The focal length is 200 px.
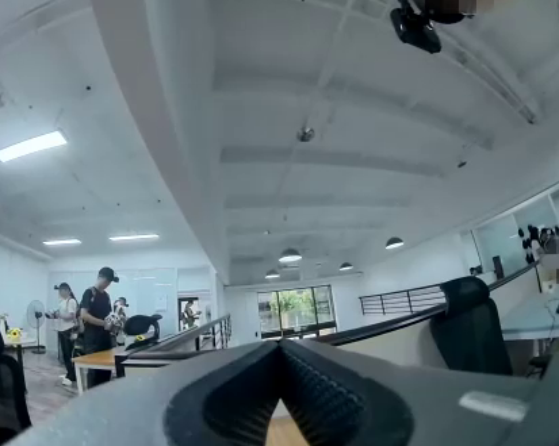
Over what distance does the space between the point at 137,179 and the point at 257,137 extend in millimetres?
2424

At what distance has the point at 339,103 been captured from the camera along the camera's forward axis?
8.560 ft

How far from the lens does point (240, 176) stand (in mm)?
3935

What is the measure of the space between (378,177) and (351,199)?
3.180 feet

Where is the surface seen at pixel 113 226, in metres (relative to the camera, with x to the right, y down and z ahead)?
(-4.402, 0.010, 4.505)

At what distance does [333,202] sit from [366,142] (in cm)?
190.0

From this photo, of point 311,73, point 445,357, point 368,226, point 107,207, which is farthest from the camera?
point 368,226

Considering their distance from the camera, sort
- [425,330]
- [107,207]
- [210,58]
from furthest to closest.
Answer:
1. [107,207]
2. [210,58]
3. [425,330]

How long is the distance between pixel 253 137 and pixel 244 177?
39.87 inches

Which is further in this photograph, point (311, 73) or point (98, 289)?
point (311, 73)

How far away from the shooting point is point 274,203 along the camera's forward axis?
15.882 ft

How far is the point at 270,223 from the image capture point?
18.538ft

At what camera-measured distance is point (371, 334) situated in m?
0.80

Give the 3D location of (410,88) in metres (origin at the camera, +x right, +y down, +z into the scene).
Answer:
(1.875, -1.967, 2.401)

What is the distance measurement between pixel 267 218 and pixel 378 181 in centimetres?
289.7

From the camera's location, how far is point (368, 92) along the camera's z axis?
8.258 ft

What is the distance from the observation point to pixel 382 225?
255.53 inches

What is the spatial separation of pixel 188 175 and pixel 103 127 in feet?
7.25

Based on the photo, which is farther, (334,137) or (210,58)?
(334,137)

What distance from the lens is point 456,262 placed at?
4.52 metres

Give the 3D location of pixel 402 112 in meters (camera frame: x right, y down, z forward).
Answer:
(1.895, -1.735, 2.735)

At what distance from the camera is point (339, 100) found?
258.5 cm

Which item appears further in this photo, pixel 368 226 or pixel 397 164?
pixel 368 226
